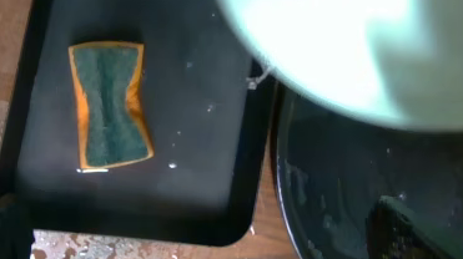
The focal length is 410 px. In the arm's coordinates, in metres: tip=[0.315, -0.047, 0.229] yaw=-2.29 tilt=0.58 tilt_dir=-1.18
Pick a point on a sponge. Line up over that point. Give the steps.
Sponge: at (115, 146)
Spot straight below the gripper: (117, 135)
Error right in the image ≈ -0.001 m
Error up in the image ≈ -0.008 m
Image right, in the arm's axes = (cos(yaw), sin(yaw)) = (cos(-2.29), sin(-2.29)) = (-0.659, -0.752)
Image up, in the arm's axes = (-sin(yaw), cos(yaw)) = (0.752, -0.659)
Move = error right × image right + error up × image up = -0.001 × (-0.659, -0.752) + (-0.008) × (0.752, -0.659) = (-0.005, 0.006) m
Goal = tip + move = (0.315, -0.047) + (-0.005, 0.006) = (0.310, -0.041) m
Length of the move = √((-0.005)² + 0.006²) = 0.008 m
Already lined up (within 0.02 m)? 0.008 < 0.02, so yes
